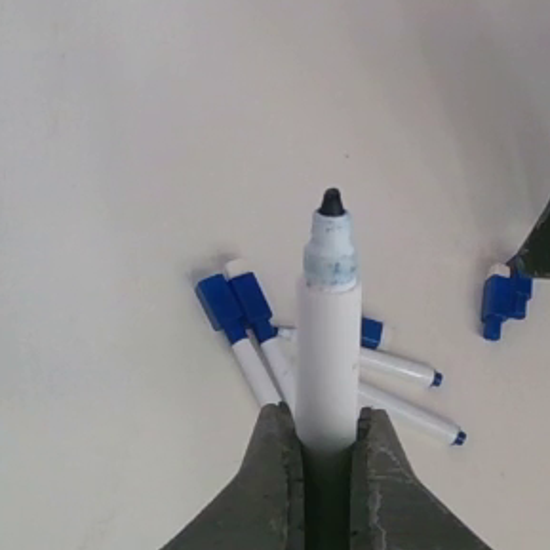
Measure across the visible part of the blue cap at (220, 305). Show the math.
Physical size ≈ 3.2 cm
Endpoints: (207, 279), (238, 340)
Size in pixels = sqrt((238 - 207)^2 + (340 - 279)^2) = 68 px
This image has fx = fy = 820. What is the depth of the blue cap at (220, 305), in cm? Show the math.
Distance = focal length * physical size / size in pixels = 820 * 3.2 / 68 = 38.6 cm
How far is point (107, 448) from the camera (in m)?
0.347
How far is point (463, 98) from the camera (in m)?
0.480
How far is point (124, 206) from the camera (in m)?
0.389
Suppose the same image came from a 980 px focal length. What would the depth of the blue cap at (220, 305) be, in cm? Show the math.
Distance = focal length * physical size / size in pixels = 980 * 3.2 / 68 = 46.1 cm
